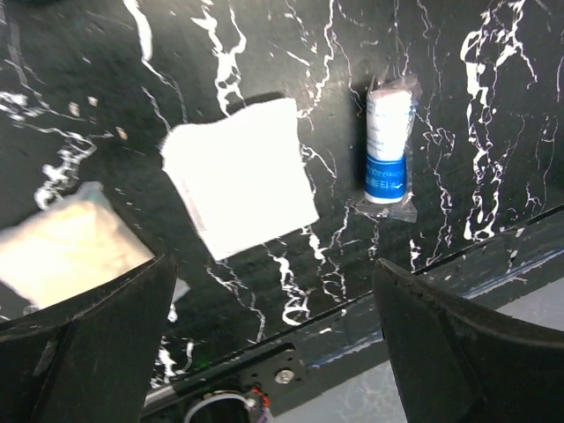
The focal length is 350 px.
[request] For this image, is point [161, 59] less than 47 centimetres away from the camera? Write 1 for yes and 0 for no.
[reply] 1
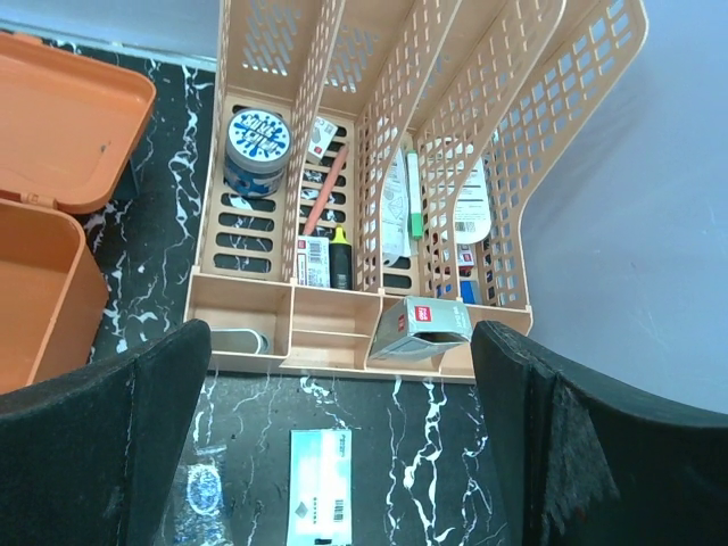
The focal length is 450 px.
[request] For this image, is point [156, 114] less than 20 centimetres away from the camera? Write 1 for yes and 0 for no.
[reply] 0
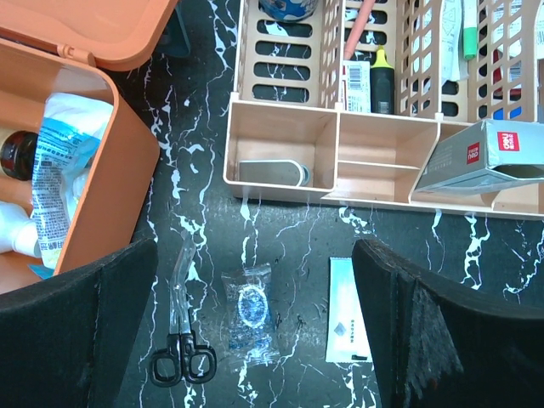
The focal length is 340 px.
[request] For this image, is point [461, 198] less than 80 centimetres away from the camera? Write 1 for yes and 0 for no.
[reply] 1
